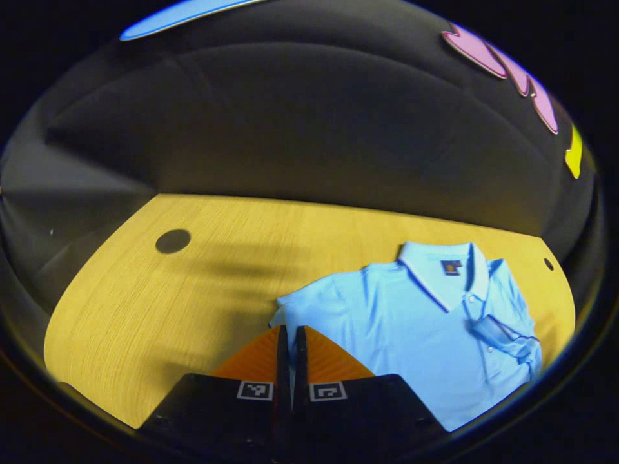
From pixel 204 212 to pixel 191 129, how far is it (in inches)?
6.08

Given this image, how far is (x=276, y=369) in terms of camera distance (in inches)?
3.05

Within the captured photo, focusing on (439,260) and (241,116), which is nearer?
(241,116)

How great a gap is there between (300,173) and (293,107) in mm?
109

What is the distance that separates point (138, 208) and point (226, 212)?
0.21 m

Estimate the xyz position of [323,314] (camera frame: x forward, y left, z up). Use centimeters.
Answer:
(18.7, -1.5, -9.2)

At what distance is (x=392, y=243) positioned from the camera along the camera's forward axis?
28.8 centimetres

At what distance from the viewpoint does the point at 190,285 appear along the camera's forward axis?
195 mm

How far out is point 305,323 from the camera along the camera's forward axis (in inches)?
6.98

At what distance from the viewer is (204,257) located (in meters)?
0.23

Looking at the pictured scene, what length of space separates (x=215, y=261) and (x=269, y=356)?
0.17 meters

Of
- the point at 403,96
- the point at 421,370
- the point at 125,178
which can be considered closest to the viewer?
the point at 421,370

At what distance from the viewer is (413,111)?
17.6 cm

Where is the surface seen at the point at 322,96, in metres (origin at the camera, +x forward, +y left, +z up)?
(0.175, -0.017, 0.164)

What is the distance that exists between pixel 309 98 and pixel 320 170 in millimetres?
114

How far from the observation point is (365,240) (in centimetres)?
28.6

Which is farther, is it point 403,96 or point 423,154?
point 423,154

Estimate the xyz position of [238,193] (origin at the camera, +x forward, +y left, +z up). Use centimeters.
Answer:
(31.8, 11.5, 7.2)

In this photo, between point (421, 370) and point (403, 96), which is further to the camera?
point (403, 96)

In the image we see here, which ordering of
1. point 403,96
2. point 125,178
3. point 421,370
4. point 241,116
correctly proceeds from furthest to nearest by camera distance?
point 125,178, point 241,116, point 403,96, point 421,370

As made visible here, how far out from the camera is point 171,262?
21.6 cm

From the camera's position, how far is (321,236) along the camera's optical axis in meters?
0.28

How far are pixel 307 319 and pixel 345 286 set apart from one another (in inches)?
2.44
